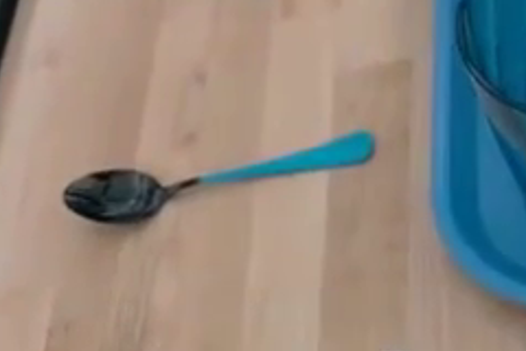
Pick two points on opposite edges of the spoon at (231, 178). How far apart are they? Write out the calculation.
True span ≈ 19.4 cm
Opposite edges: (67, 204), (368, 158)
Span in the image = √((368 − 67)² + (204 − 158)²) = 304 px
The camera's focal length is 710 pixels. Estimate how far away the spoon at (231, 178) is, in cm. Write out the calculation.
Distance = focal length × true span / span in the image = 710 × 19.4 / 304 = 45.3 cm
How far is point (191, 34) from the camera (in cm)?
51.5
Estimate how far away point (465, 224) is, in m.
0.362
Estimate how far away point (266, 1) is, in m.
0.495
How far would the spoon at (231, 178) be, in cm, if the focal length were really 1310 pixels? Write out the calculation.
Distance = focal length × true span / span in the image = 1310 × 19.4 / 304 = 83.6 cm
